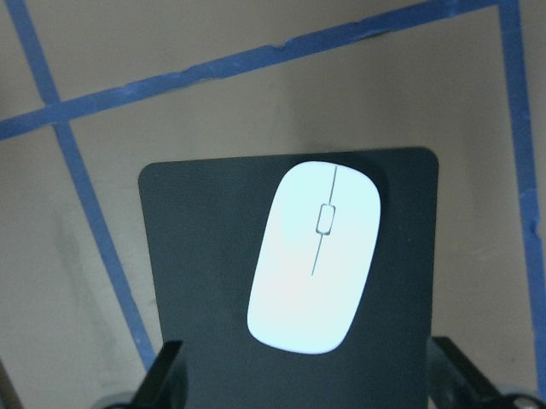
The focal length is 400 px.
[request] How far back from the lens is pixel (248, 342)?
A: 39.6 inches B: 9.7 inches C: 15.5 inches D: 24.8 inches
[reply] B: 9.7 inches
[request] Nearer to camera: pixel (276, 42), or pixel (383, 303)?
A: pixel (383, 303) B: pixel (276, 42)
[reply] B: pixel (276, 42)
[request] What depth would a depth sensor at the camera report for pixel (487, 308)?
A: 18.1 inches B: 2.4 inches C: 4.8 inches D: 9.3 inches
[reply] D: 9.3 inches
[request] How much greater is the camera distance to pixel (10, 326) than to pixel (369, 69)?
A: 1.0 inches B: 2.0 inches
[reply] B: 2.0 inches
